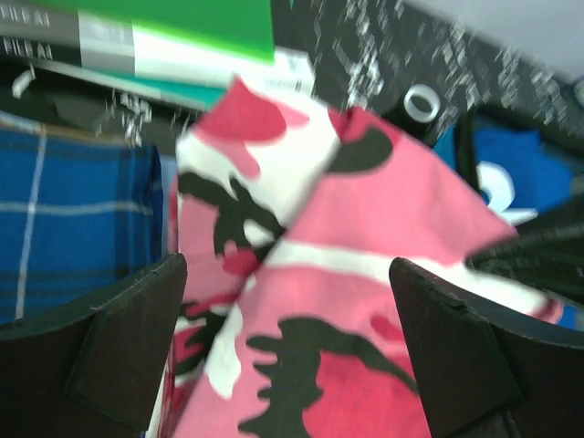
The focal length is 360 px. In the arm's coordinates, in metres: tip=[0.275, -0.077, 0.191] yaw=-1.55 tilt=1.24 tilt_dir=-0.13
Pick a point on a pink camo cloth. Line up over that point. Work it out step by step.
Pink camo cloth: pixel (301, 200)
Going straight down, the gripper lands at: (230, 296)
Gap right in the picture ≈ 0.028 m
Gap up in the picture ≈ 0.054 m
Picture right, in the arm's axes = (cos(yaw), sin(yaw)) = (cos(-1.55), sin(-1.55)) = (0.021, -1.000)
Picture up, in the arm's axes = (-sin(yaw), cos(yaw)) = (1.000, 0.021)
Move = gap right × picture right + gap up × picture up = 0.028 × (0.021, -1.000) + 0.054 × (1.000, 0.021) = (0.055, -0.027) m
New position = tip + move = (0.275, -0.077) + (0.055, -0.027) = (0.330, -0.104) m
Length of the move = √(0.055² + (-0.027)²) = 0.061 m
Already lined up (within 0.02 m)? 0.061 ≥ 0.02, so no
